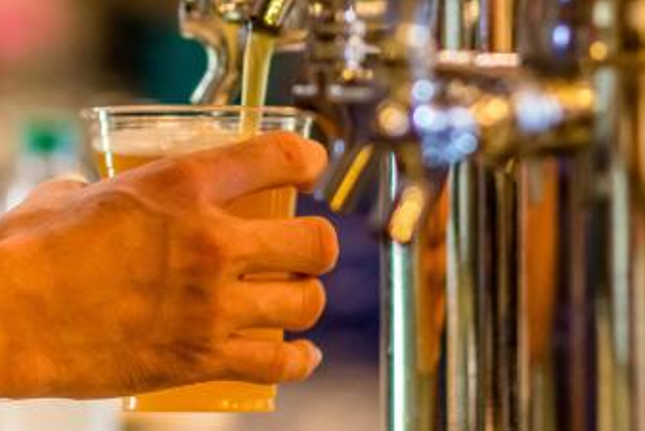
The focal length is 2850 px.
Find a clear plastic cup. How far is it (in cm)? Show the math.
Pixel: (186, 136)
Opposite edges: (182, 110), (224, 408)
Span in pixels = sqrt((224 - 182)**2 + (408 - 110)**2) = 301 px
True span ~ 12.0 cm
Distance = focal length * true span / span in pixels = 2850 * 12.0 / 301 = 113.6 cm
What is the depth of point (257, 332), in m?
1.079
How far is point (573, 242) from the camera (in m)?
0.955
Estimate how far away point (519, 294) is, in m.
0.988
